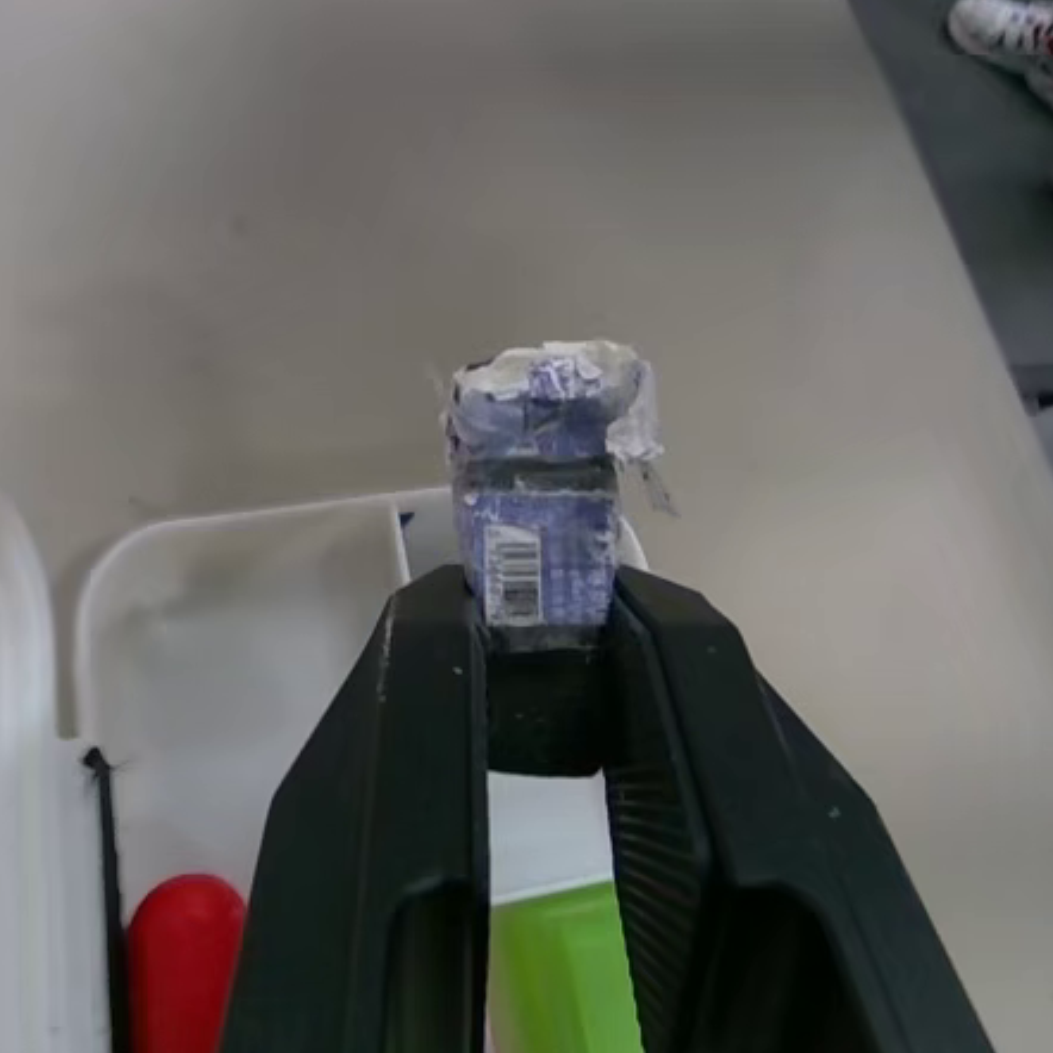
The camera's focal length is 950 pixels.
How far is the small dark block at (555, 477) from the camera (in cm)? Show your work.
Physical size ≈ 2.8 cm
Edges: (541, 347), (573, 641)
Size in the image = √((573 - 541)² + (641 - 347)²) = 296 px
Distance from the camera = focal length · physical size / size in the image = 950 · 2.8 / 296 = 9.0 cm
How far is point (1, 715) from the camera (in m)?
0.14
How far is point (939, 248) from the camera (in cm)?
22.0
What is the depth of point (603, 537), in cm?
8.8
